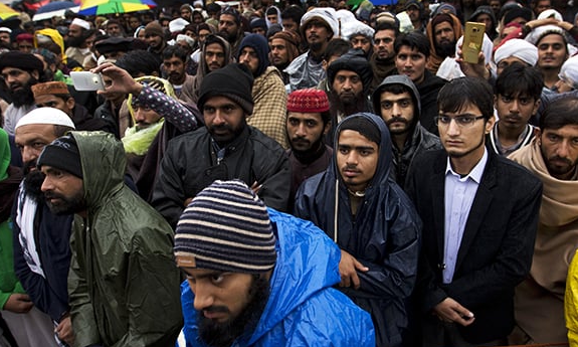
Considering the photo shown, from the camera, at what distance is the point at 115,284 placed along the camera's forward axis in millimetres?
2124

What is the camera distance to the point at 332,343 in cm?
141

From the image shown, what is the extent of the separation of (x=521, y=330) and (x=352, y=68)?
7.89 ft

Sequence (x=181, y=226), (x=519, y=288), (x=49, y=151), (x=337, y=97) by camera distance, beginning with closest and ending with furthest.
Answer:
1. (x=181, y=226)
2. (x=49, y=151)
3. (x=519, y=288)
4. (x=337, y=97)

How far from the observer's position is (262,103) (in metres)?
3.99

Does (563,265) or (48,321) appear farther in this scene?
(48,321)

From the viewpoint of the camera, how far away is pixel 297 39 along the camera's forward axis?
21.0 ft

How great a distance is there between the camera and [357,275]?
213 centimetres

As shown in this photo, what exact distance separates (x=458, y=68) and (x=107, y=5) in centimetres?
899

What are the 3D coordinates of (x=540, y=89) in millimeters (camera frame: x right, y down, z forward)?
(1869, -630, 2970)

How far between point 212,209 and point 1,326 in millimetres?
2625

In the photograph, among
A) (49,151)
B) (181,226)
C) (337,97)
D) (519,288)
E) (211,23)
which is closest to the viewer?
(181,226)

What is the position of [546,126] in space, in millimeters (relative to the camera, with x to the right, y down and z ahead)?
(1544, -285, 2404)

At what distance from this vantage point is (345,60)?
369 cm

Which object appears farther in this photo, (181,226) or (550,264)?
(550,264)

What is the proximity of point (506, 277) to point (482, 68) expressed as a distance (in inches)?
98.6

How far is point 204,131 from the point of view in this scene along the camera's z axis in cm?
293

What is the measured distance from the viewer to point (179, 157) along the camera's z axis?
288cm

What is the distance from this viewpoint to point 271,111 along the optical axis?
3873 millimetres

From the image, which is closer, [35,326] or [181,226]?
[181,226]

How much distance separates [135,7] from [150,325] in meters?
10.0

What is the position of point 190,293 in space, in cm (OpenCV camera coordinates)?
(-38, 46, 159)

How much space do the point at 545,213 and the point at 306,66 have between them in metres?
3.50
